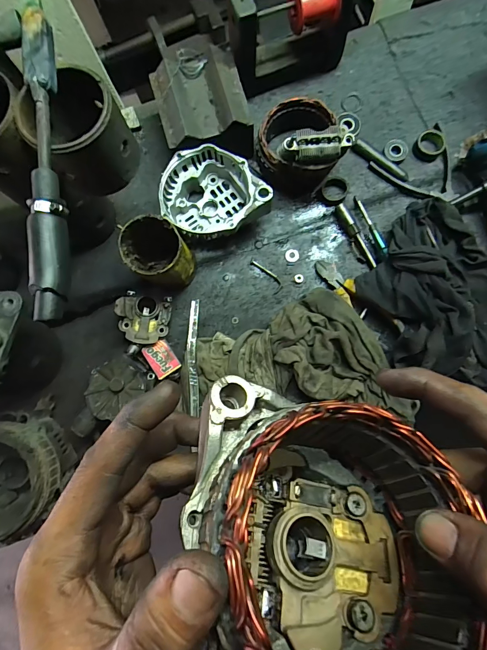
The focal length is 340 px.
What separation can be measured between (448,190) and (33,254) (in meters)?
0.548

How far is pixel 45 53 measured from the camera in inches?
11.58

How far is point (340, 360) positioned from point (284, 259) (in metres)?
0.170

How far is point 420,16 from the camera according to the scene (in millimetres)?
565

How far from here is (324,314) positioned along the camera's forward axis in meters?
0.467

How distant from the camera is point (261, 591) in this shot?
169 mm

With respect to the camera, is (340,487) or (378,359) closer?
(340,487)

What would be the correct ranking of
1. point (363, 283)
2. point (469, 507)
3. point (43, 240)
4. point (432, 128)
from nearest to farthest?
point (469, 507) < point (43, 240) < point (363, 283) < point (432, 128)

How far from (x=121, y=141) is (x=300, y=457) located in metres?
0.329

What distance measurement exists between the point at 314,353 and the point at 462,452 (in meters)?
0.279

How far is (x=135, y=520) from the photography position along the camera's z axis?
0.196 m

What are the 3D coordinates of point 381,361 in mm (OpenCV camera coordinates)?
(185, 49, 461)

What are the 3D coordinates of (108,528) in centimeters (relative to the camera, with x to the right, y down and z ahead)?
(-6.7, 10.1, 17.0)

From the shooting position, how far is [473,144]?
47.7 centimetres

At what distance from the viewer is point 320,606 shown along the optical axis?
0.554 ft

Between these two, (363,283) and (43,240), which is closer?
(43,240)

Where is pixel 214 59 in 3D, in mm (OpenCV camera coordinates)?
(-39, -357, 459)

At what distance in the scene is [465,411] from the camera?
0.159 metres

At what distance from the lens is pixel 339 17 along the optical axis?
49.4 centimetres

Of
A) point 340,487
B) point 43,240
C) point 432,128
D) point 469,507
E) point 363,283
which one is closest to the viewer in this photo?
point 469,507

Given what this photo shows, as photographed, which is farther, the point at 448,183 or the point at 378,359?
the point at 448,183

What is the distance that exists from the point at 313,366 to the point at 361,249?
19.1 centimetres

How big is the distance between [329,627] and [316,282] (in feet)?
1.355
